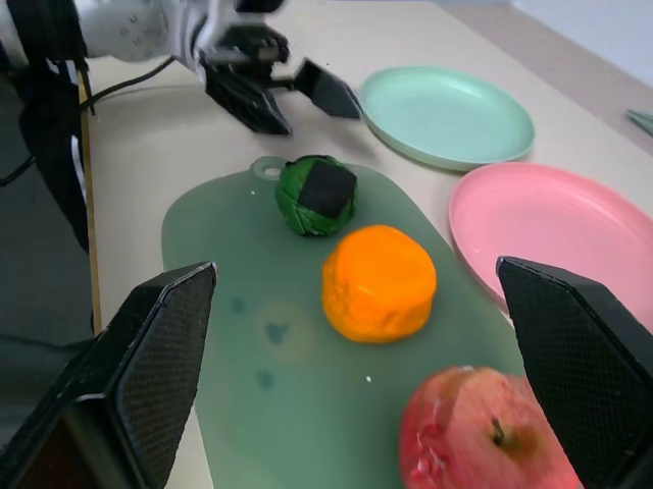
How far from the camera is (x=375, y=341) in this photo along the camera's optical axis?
24.9cm

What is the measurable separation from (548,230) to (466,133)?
14.9 centimetres

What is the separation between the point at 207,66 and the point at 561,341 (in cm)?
31.6

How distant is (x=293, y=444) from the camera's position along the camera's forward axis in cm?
22.1

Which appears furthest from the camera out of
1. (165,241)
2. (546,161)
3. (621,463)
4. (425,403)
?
(546,161)

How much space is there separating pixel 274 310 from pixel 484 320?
0.489 feet

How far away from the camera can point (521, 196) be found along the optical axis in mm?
381

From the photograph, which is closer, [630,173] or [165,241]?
[165,241]

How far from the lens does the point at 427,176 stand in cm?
39.3

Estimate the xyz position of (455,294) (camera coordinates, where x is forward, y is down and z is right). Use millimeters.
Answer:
(299, 38, 100)

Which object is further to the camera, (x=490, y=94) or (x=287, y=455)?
(x=490, y=94)

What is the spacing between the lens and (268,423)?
8.96 inches

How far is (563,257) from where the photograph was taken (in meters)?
0.34

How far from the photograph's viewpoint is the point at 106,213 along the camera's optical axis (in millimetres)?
319

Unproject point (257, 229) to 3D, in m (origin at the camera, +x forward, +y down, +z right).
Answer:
(0.322, -0.011, -0.051)

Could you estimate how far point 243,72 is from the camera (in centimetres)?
33.2

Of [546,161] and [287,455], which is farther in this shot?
[546,161]

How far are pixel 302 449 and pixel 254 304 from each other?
0.324ft

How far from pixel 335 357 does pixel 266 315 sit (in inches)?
2.12

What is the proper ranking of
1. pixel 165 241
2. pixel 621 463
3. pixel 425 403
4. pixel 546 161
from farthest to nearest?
pixel 546 161, pixel 165 241, pixel 425 403, pixel 621 463

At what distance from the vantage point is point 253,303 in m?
0.28

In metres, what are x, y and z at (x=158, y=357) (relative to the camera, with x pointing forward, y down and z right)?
(0.067, 0.019, -0.027)

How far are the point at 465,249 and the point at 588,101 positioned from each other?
38.2 cm
